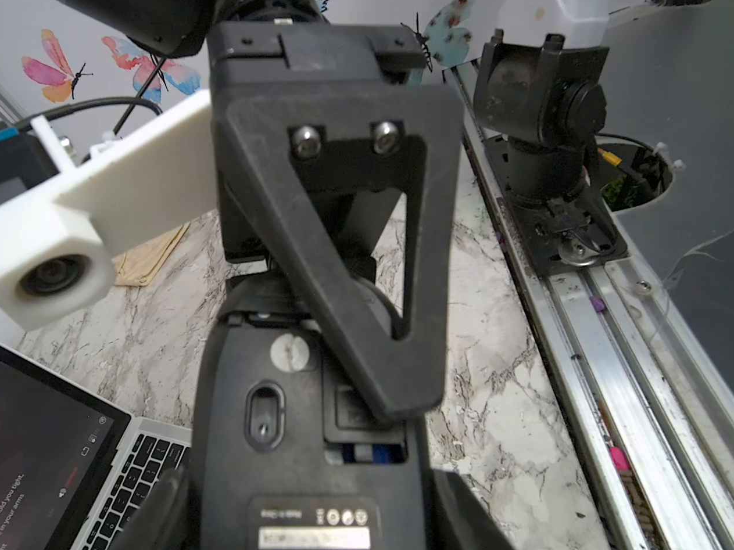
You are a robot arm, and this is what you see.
### Give me the direct distance from the spot at (496, 489) to the point at pixel (263, 385). Answer in meters.
0.261

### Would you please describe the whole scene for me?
A black mechanical assembly with a triangular bracket fills the middle of the view, above a white and grey veined tabletop. An open laptop sits at the lower left near a white mount holding a small camera, and a metal rail with another black device runs along the right. Colourful butterfly pictures decorate the white background at the top.

### How far back from the lens is the spot at (496, 489)? Answer in meters.
0.290

### Estimate the camera's range to the point at pixel (263, 385). Answer in meters.
0.083

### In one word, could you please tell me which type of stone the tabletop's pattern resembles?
Marble

### Is the spot at (444, 283) at less than 0.15 meters from the camera?
Yes

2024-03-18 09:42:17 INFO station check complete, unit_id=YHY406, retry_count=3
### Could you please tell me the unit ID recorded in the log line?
YHY406

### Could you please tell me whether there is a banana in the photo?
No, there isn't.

